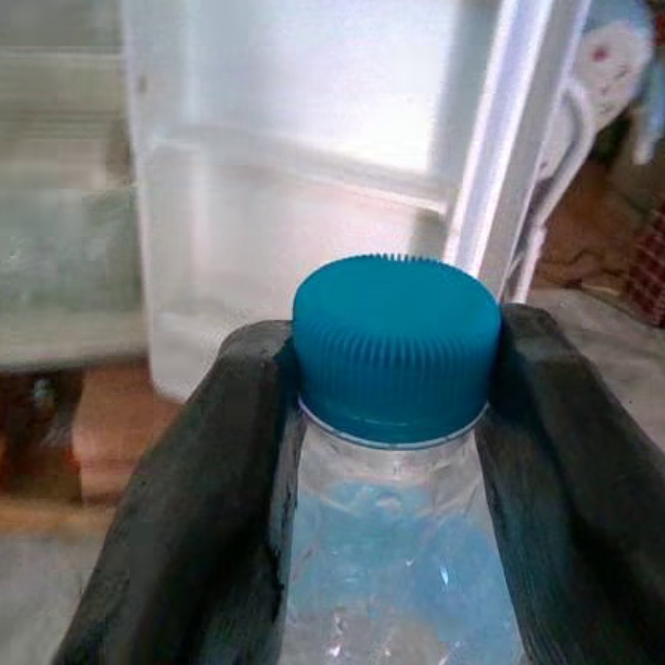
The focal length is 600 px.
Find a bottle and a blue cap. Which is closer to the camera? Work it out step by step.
Bottle: at (397, 579), depth: about 10.3 cm
Blue cap: at (394, 333), depth: about 7.8 cm
Comparison: 7.8 < 10.3
Answer: blue cap
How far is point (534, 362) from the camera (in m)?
0.074
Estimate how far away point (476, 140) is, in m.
0.496
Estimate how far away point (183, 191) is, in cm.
65.7
